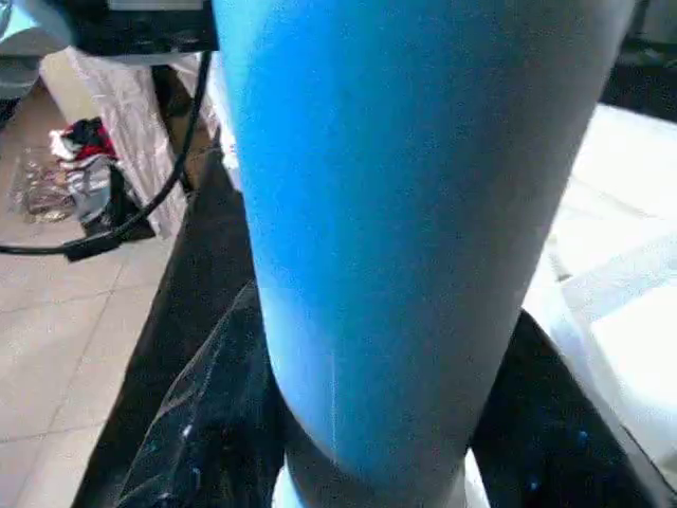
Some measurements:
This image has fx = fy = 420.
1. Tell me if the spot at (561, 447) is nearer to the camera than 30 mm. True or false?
false
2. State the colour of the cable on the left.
Black
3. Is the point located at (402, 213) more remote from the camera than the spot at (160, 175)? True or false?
false
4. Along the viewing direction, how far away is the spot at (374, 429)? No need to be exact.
The depth is 65 mm.
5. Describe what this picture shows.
A large, smooth blue and grey rounded object fills the middle of the view, with black plastic-like material around its lower end, a dark cable at the left and a pile of items on a tiled floor behind.
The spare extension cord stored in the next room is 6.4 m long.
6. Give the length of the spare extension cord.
6.4 m
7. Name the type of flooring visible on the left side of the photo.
Light-coloured tiles
